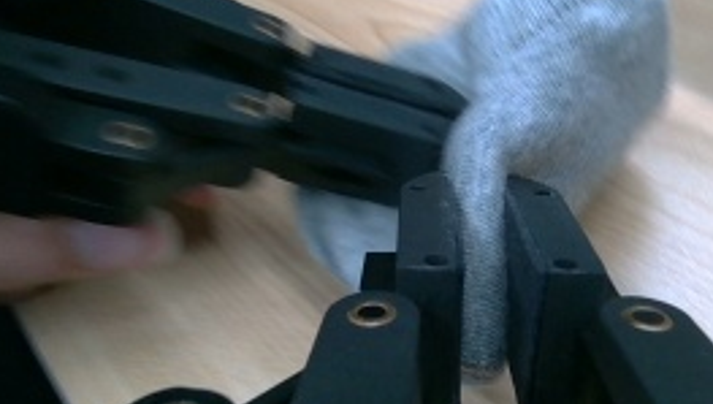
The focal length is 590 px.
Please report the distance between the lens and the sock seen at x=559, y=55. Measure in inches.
3.5

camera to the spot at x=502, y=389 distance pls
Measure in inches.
4.7

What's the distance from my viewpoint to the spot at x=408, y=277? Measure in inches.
2.9

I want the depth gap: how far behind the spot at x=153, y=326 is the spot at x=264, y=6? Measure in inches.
2.7

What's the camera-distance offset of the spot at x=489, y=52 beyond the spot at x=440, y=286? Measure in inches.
0.9

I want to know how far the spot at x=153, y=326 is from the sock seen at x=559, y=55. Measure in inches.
4.8

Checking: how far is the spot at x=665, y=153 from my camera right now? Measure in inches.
5.4

